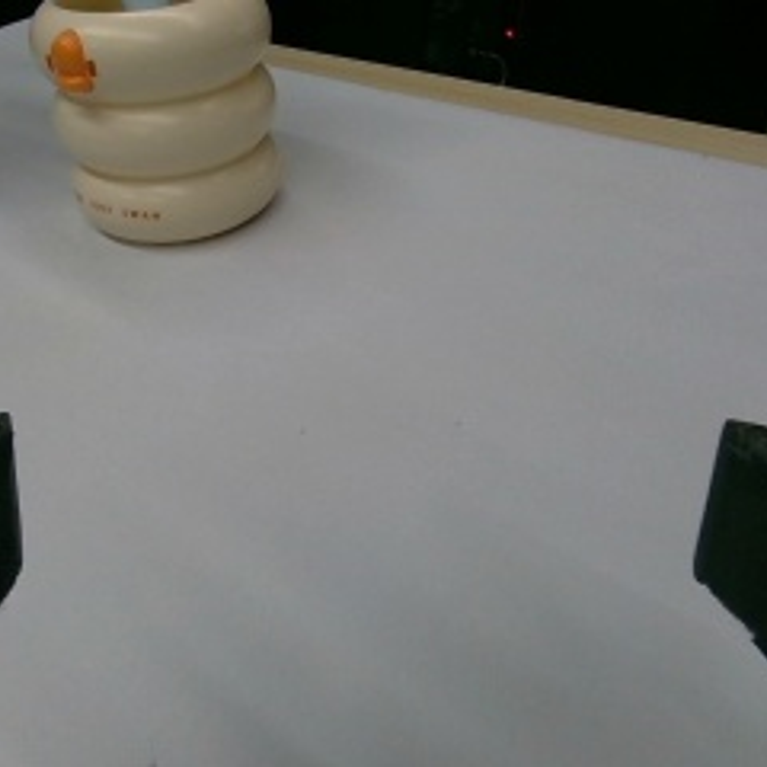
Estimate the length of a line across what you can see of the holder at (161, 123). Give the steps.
Physical size ~ 9.5 cm
Edge pixels: (55, 126), (271, 112)
Size in the image = sqrt((271 - 55)**2 + (126 - 112)**2) = 216 px
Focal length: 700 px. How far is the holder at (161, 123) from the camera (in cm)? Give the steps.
Depth = focal length * physical size / size in the image = 700 * 9.5 / 216 = 30.8 cm
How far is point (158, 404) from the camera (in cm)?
24.6
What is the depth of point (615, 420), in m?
0.222
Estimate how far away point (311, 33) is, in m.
1.443
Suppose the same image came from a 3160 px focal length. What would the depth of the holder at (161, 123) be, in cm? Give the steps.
Depth = focal length * physical size / size in the image = 3160 * 9.5 / 216 = 139.0 cm
